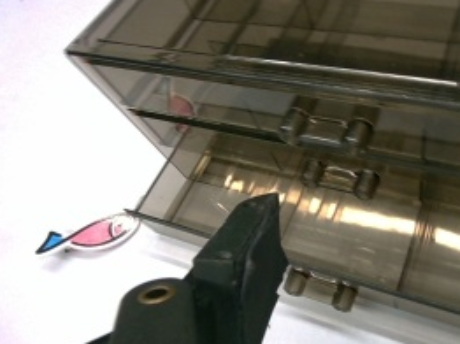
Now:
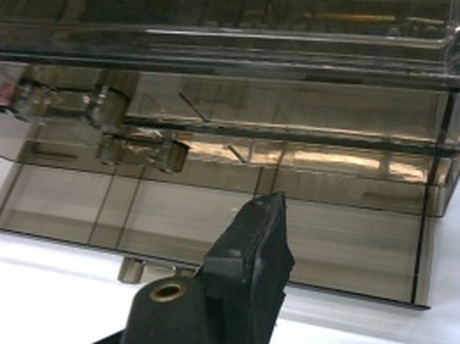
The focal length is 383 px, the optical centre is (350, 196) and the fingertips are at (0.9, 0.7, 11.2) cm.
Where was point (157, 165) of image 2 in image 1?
[352, 191]
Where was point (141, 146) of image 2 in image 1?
[336, 175]
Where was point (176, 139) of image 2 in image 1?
[379, 171]
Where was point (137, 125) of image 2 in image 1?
[370, 154]
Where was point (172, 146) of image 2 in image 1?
[372, 176]
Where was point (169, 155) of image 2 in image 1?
[368, 183]
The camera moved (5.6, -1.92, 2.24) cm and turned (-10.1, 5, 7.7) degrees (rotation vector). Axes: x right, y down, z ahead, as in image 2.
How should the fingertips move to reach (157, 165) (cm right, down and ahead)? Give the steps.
Match in image 1: (352, 191)
Lens distortion: small
Corrected for the turn = (352, 191) rotated by (10.1, -5, -7.7) degrees = (313, 125)
Disparity in x = 313 - 157 = 156 px
Pixels from centre = 313 - 350 = -37 px
Depth = (focal length × move right - pixels from centre × move ahead) / disparity = (383 × 5.6 - (-37) × 2.24) / 156 = (2144.8 - (-82.88)) / 156 = 2227.68 / 156 = 14.3 cm
Right of the camera = (x - centre x) × depth / focal length = (157 - 350) × 14.3 / 383 = -7.2 cm
Down from the camera = (y - centre y) × depth / focal length = (165 - 196) × 14.3 / 383 = -1.2 cm
From the fingertips = (right, down, depth) - fingertips = (-7.2, -1.2, 14.3) - (0.9, 0.7, 11.2) = (-8.1, -1.9, 3.1) cm
Would the fingertips close on that exact spot? no
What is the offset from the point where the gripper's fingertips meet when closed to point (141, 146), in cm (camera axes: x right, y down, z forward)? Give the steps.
Match in image 1: (336, 175)
Lens distortion: small
Corrected for the turn = (336, 175) rotated by (10.1, -5, -7.7) degrees = (294, 110)
Disparity in x = 294 - 141 = 153 px
Pixels from centre = 294 - 350 = -56 px
Depth = (focal length × move right - pixels from centre × move ahead) / disparity = (383 × 5.6 - (-56) × 2.24) / 153 = (2144.8 - (-125.44)) / 153 = 2270.24 / 153 = 14.8 cm
Right of the camera = (x - centre x) × depth / focal length = (141 - 350) × 14.8 / 383 = -8.1 cm
Down from the camera = (y - centre y) × depth / focal length = (146 - 196) × 14.8 / 383 = -1.9 cm
From the fingertips = (right, down, depth) - fingertips = (-8.1, -1.9, 14.8) - (0.9, 0.7, 11.2) = (-9.0, -2.6, 3.6) cm
Would the fingertips close on that exact spot? no
